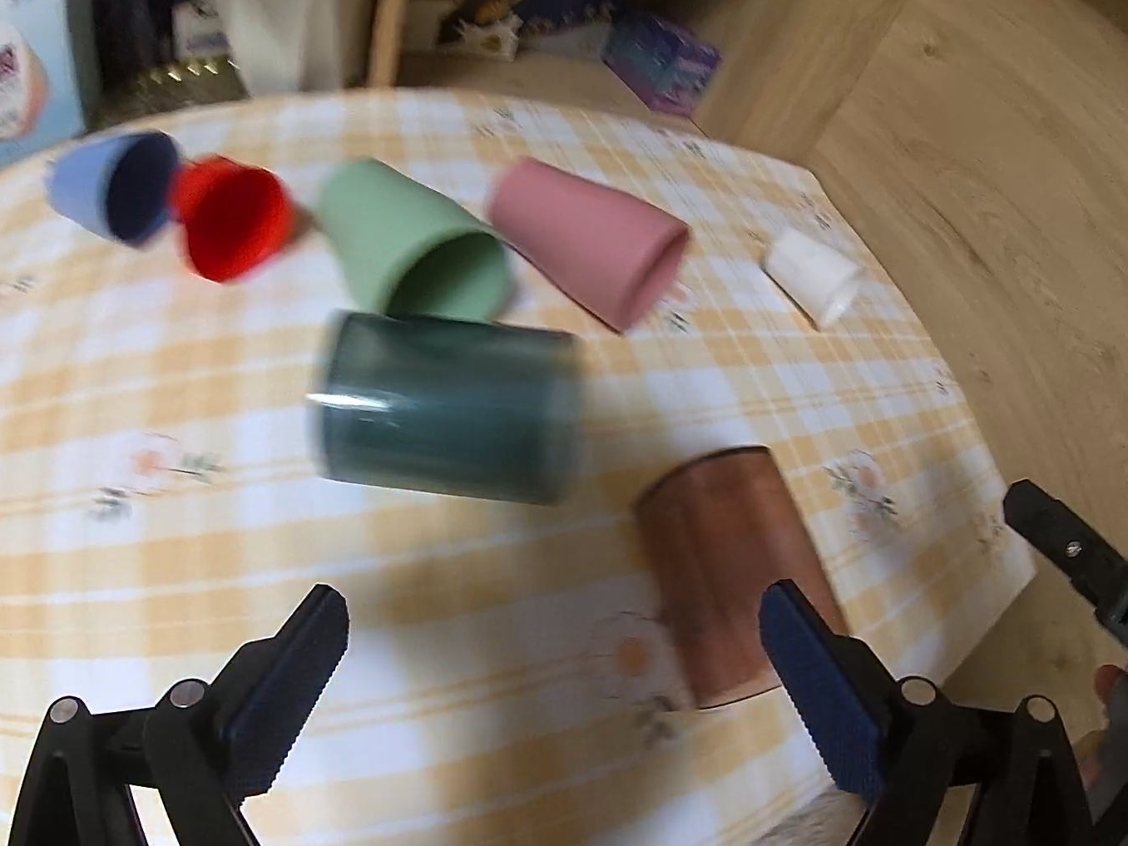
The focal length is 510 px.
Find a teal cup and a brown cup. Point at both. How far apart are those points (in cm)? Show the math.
Teal cup: pixel (436, 406), depth ≈ 16.5 cm
Brown cup: pixel (722, 526), depth ≈ 19.4 cm
Gap across the image ≈ 11.5 cm
Depth gap = 19.4 − 16.5 = 2.9 cm
Straight-line distance = √(gap across the image² + depth gap²) = √(11.5² + 2.9²) = 11.9 cm
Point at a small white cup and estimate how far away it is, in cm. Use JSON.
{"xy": [810, 270], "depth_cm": 33.1}
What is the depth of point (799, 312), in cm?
36.5
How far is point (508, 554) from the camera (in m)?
0.207
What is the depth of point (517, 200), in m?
0.262
